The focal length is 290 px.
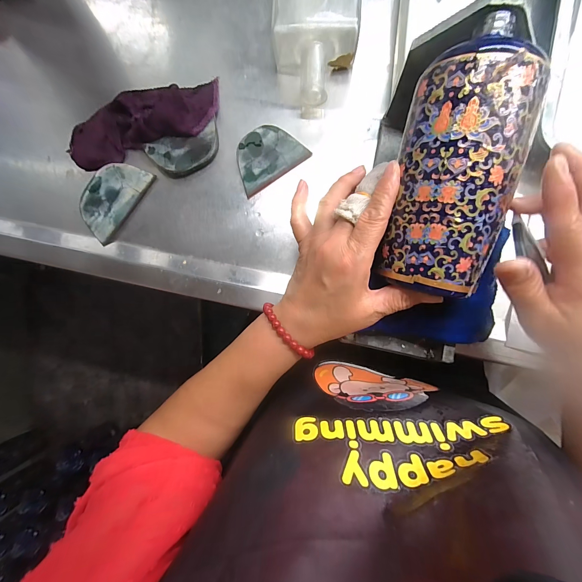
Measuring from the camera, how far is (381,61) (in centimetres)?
33.4

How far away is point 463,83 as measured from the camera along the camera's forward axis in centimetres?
17.9

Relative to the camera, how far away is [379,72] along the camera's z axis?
333mm

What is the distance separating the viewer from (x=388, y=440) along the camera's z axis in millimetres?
206

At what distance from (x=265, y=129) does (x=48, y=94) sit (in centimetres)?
39.2

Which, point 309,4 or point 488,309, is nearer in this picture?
point 488,309

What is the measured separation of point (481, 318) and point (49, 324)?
1.161 m

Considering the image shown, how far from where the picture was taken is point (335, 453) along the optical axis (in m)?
0.195

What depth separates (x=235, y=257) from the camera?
1.058ft

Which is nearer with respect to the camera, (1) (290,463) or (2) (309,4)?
(1) (290,463)

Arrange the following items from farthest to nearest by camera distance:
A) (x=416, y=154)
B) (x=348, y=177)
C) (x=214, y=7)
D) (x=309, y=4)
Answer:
(x=214, y=7), (x=309, y=4), (x=348, y=177), (x=416, y=154)

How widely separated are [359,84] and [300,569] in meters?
0.429

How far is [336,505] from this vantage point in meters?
0.166

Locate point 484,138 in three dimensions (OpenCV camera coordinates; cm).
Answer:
(12.0, -9.4, 17.8)

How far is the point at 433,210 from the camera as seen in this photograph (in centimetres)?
19.5

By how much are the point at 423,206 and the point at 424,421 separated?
0.160 meters

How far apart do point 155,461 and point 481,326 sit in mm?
299

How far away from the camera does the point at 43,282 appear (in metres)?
0.933

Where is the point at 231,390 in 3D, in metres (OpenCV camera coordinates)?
(-0.052, 0.088, 0.252)

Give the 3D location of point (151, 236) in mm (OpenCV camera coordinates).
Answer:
(-163, -64, 335)

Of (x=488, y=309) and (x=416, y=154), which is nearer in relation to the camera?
(x=416, y=154)

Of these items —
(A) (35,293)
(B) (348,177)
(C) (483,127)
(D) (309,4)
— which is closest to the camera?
(C) (483,127)

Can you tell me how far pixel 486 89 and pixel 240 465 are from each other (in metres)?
0.298
